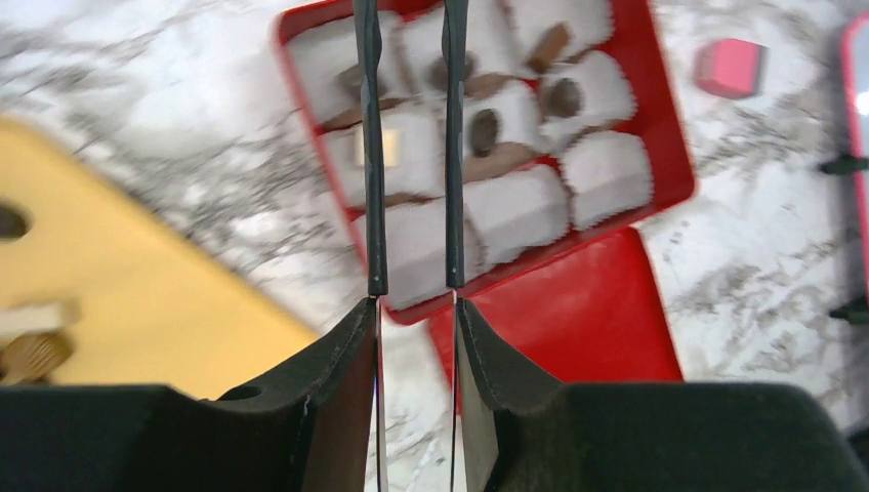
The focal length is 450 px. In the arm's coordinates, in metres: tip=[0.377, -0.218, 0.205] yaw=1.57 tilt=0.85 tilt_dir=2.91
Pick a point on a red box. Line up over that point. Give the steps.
Red box: pixel (631, 46)
Spot straight below the gripper: (362, 265)
Offset right in the image: about 0.199 m
Offset up in the image: about 0.163 m
Image right, in the arm's axes = (cos(yaw), sin(yaw)) = (cos(1.57), sin(1.57)) = (0.001, 1.000)
Image up, in the arm's axes = (-sin(yaw), cos(yaw)) = (-1.000, 0.001)
Move = offset right * image right + offset up * image up = 0.199 * (0.001, 1.000) + 0.163 * (-1.000, 0.001) = (-0.163, 0.199) m
New position = tip + move = (0.377, -0.218) + (-0.163, 0.199) = (0.214, -0.019) m
Distance to move = sqrt((-0.163)^2 + 0.199^2) = 0.257 m
Lined up already (within 0.02 m)? 0.257 >= 0.02, so no
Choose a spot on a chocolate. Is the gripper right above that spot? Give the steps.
Chocolate: pixel (484, 122)
Spot straight below the gripper: (362, 265)
Offset right in the image: about 0.089 m
Offset up in the image: about 0.105 m
Image right, in the arm's axes = (cos(yaw), sin(yaw)) = (cos(1.57), sin(1.57)) = (0.001, 1.000)
Image up, in the arm's axes = (-sin(yaw), cos(yaw)) = (-1.000, 0.001)
Move = offset right * image right + offset up * image up = 0.089 * (0.001, 1.000) + 0.105 * (-1.000, 0.001) = (-0.105, 0.089) m
New position = tip + move = (0.377, -0.218) + (-0.105, 0.089) = (0.272, -0.129) m
Distance to move = sqrt((-0.105)^2 + 0.089^2) = 0.138 m
Lined up (within 0.02 m)? 0.138 >= 0.02, so no
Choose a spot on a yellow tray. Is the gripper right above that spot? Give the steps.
Yellow tray: pixel (176, 327)
Spot straight below the gripper: (362, 265)
Offset right in the image: about -0.126 m
Offset up in the image: about -0.040 m
Image right, in the arm's axes = (cos(yaw), sin(yaw)) = (cos(1.57), sin(1.57)) = (0.001, 1.000)
Image up, in the arm's axes = (-sin(yaw), cos(yaw)) = (-1.000, 0.001)
Move = offset right * image right + offset up * image up = -0.126 * (0.001, 1.000) + (-0.040) * (-1.000, 0.001) = (0.040, -0.126) m
New position = tip + move = (0.377, -0.218) + (0.040, -0.126) = (0.417, -0.344) m
Distance to move = sqrt(0.040^2 + (-0.126)^2) = 0.132 m
Lined up (within 0.02 m)? 0.132 >= 0.02, so no
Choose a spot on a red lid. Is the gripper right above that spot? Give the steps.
Red lid: pixel (574, 312)
Spot straight below the gripper: (362, 265)
Offset right in the image: about 0.178 m
Offset up in the image: about -0.045 m
Image right, in the arm's axes = (cos(yaw), sin(yaw)) = (cos(1.57), sin(1.57)) = (0.001, 1.000)
Image up, in the arm's axes = (-sin(yaw), cos(yaw)) = (-1.000, 0.001)
Move = offset right * image right + offset up * image up = 0.178 * (0.001, 1.000) + (-0.045) * (-1.000, 0.001) = (0.045, 0.178) m
New position = tip + move = (0.377, -0.218) + (0.045, 0.178) = (0.422, -0.040) m
Distance to move = sqrt(0.045^2 + 0.178^2) = 0.184 m
Lined up (within 0.02 m)? 0.184 >= 0.02, so no
